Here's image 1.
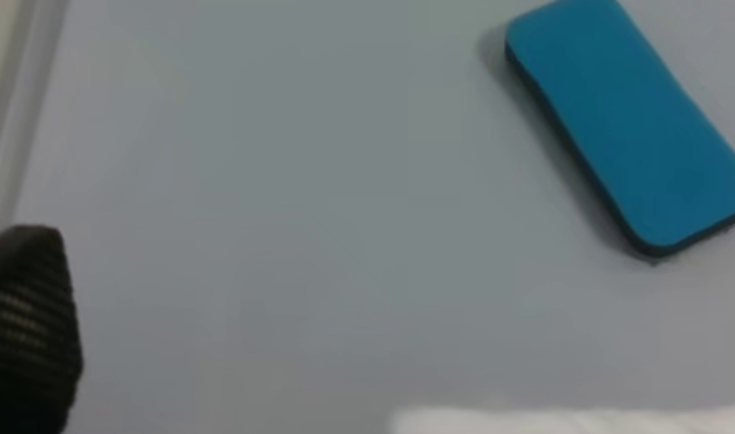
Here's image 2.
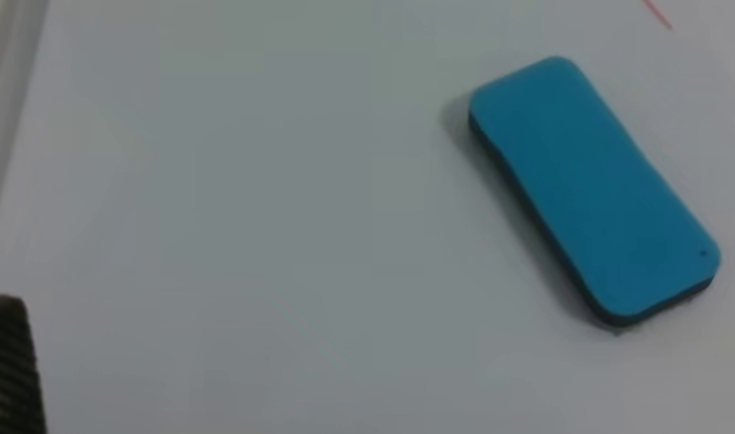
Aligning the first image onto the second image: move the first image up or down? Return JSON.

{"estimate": "down"}

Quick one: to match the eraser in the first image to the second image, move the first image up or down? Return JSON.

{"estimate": "down"}

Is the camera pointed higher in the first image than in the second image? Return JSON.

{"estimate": "no"}

